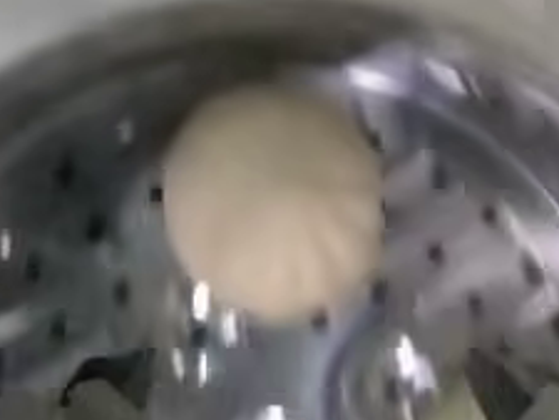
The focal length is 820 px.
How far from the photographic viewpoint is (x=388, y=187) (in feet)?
0.966

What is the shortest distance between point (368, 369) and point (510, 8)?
133mm

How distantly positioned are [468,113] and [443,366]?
91mm

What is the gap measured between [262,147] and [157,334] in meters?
0.081

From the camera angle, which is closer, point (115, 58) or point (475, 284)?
point (115, 58)

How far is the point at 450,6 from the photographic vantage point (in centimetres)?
24.3

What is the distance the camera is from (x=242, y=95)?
10.33 inches

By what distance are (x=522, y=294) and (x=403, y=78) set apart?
94 mm

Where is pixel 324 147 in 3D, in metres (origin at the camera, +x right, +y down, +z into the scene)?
(0.014, -0.019, 0.252)

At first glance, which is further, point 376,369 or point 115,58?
point 376,369

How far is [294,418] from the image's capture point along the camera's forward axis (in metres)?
0.291

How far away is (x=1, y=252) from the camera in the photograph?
0.282 meters

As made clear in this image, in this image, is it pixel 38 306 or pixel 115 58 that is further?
pixel 38 306

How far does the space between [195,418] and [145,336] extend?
3.4cm

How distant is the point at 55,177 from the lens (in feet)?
0.931

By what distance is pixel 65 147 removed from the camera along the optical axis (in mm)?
284

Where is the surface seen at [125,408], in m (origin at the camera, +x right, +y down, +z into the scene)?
(-0.033, 0.042, 0.174)

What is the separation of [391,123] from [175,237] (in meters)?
0.088

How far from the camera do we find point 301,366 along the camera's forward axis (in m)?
0.291

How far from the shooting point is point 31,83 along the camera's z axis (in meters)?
0.210

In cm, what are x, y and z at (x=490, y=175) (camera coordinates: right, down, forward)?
(7.7, -1.3, 29.7)
